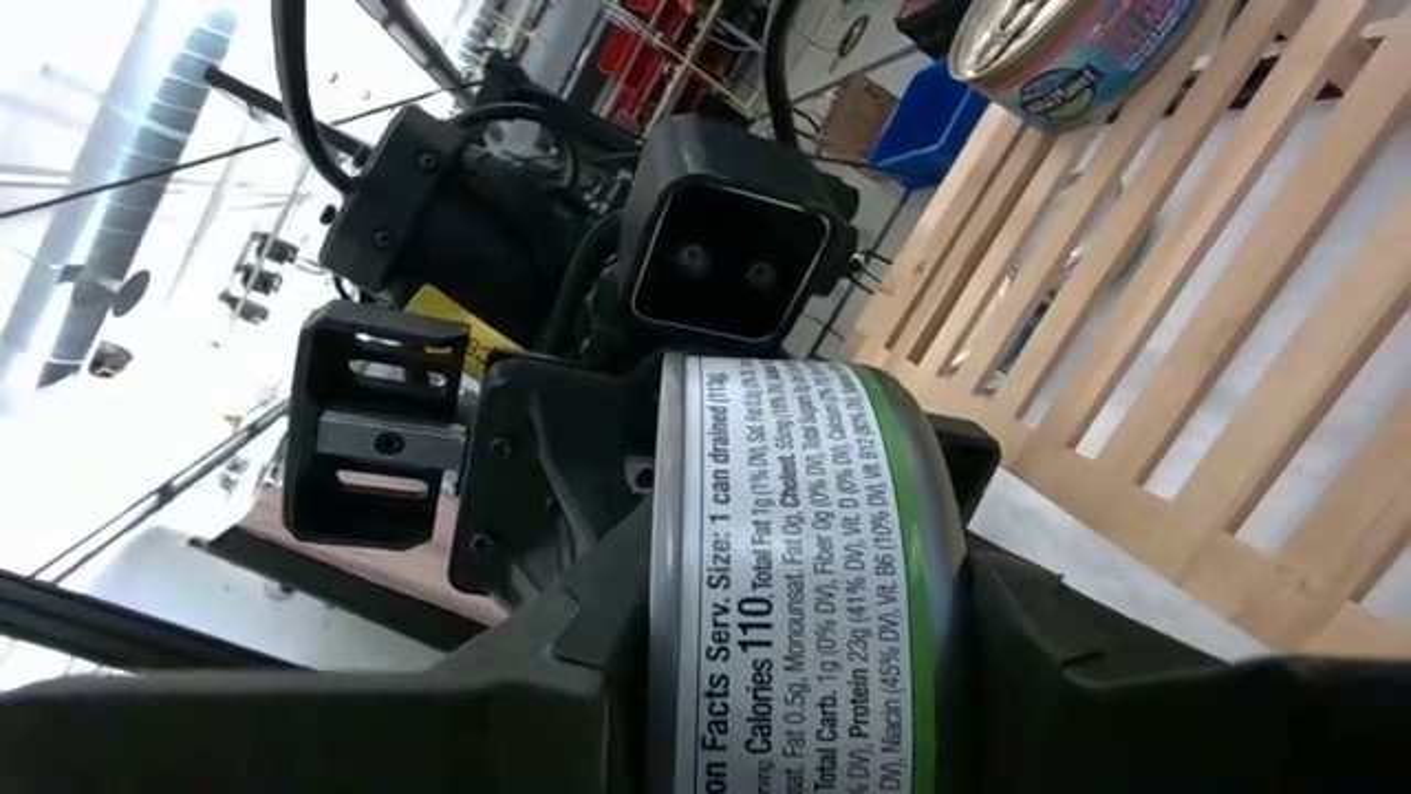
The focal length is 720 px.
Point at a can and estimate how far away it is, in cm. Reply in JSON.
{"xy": [1054, 56], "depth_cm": 23.1}
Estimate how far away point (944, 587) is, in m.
0.08
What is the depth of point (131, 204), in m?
2.60
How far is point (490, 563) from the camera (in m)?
0.17
